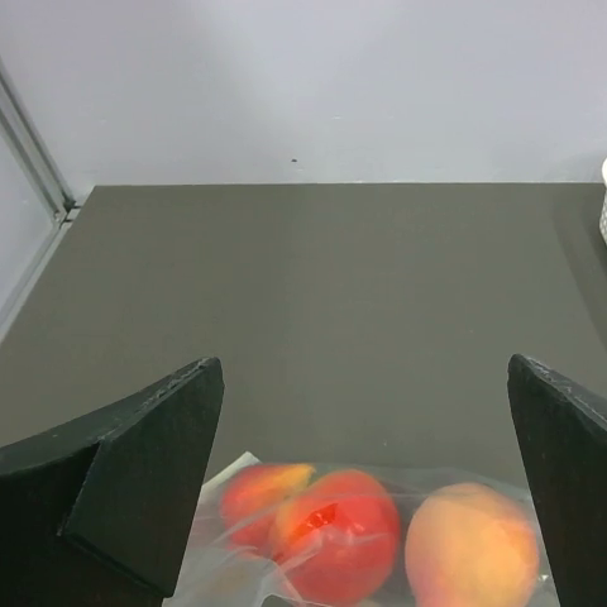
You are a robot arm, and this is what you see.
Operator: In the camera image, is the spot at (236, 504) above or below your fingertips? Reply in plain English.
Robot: The spot at (236, 504) appears below the fingertips in the camera image.
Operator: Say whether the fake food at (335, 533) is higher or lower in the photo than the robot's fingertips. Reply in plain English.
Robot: The fake food at (335, 533) is lower in the photo.
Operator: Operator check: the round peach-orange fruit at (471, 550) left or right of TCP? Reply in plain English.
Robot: In the photo, the round peach-orange fruit at (471, 550) is found to the right of the gripper.
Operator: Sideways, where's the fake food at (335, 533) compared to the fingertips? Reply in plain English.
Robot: The arm's lateral step to align the jaws with the fake food at (335, 533) is 0.6 inches to the left.
